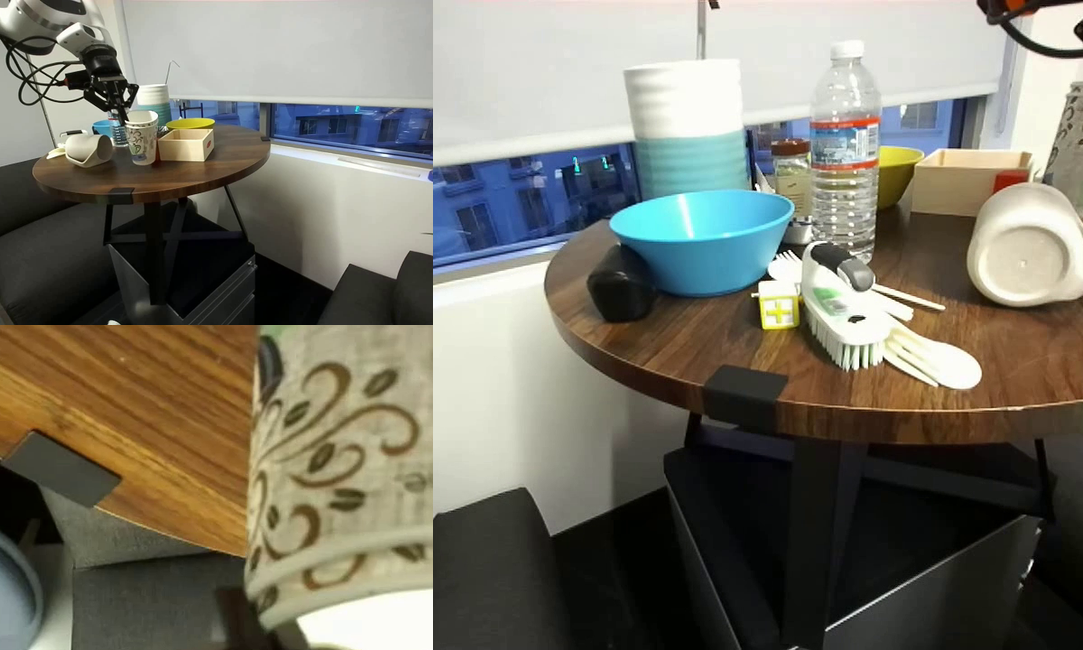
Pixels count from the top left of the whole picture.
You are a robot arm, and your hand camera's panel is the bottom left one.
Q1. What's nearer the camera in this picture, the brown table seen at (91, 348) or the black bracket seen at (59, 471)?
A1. The brown table.

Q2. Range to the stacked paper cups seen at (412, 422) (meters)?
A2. ~0.140 meters.

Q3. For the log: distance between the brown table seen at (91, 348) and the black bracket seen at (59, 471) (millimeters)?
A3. ~68 millimeters.

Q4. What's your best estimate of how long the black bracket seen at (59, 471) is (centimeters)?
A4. ~5.1 centimeters.

